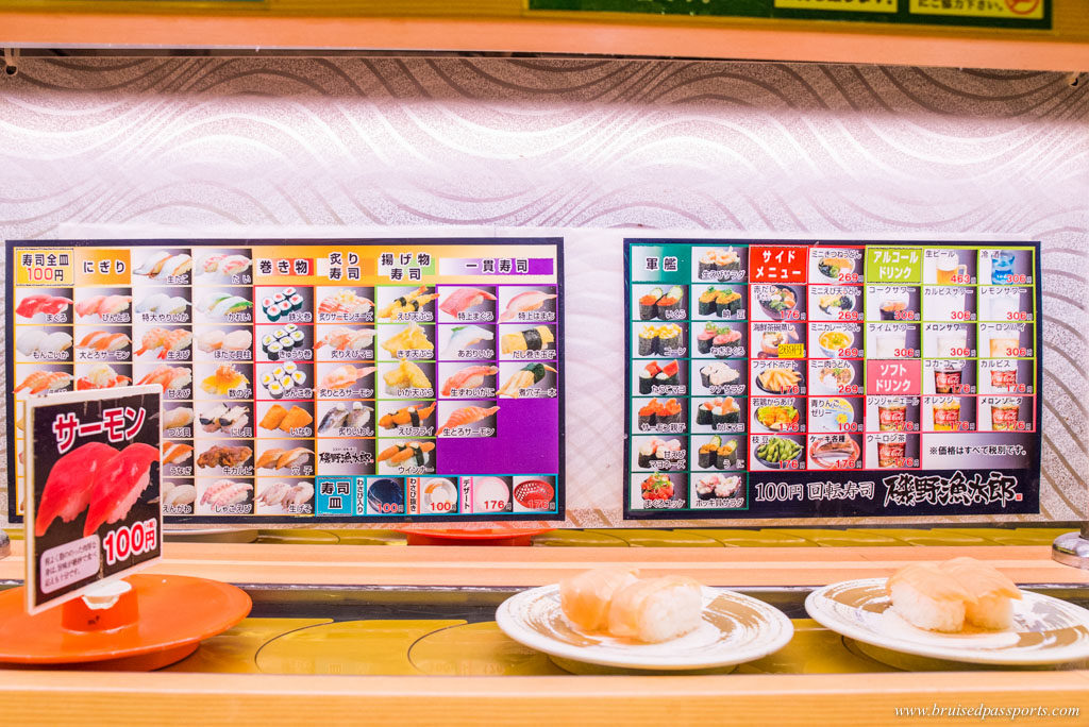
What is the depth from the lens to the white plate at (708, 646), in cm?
50.4
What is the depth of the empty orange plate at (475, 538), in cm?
88.6
